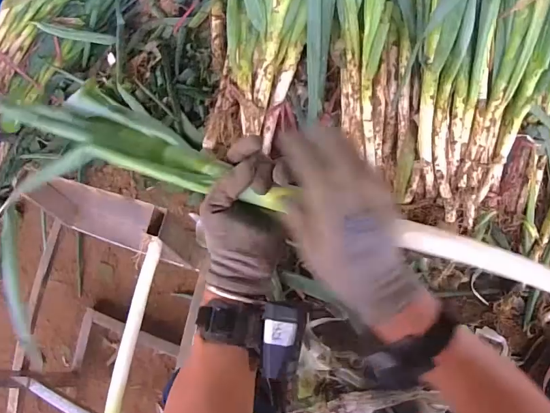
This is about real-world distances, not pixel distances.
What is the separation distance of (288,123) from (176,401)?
27.72 inches

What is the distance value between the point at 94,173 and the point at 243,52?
0.480m

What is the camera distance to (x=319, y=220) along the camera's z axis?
1.083 feet

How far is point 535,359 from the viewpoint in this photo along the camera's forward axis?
0.759 meters

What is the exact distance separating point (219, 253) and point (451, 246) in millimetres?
214

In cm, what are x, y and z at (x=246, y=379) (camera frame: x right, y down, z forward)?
(-3.2, 15.4, 35.6)

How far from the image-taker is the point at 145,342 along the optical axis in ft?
2.760

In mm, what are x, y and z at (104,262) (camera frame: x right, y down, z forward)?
(-400, 131, 909)

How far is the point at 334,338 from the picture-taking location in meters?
0.795

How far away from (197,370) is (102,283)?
65.0 cm

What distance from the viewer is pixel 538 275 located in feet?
1.142

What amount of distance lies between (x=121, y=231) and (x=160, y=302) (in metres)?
0.281

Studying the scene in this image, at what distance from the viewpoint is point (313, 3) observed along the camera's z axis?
2.486ft

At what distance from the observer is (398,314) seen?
1.065 ft

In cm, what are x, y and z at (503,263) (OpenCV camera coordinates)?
(21.5, 5.9, 35.6)

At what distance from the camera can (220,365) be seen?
339 mm

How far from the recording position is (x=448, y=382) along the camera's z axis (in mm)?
304
